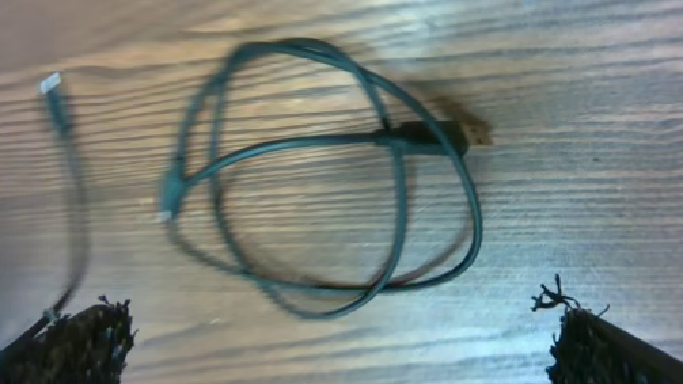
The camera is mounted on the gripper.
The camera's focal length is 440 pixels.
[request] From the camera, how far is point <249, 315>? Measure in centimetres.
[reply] Somewhere near 25.5 cm.
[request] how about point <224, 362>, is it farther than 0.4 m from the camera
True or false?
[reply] False.
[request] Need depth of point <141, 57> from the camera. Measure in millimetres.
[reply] Around 222 mm.
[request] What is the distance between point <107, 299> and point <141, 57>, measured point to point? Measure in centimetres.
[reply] I'd say 16.0 cm.
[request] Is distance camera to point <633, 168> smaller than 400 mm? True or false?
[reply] True.
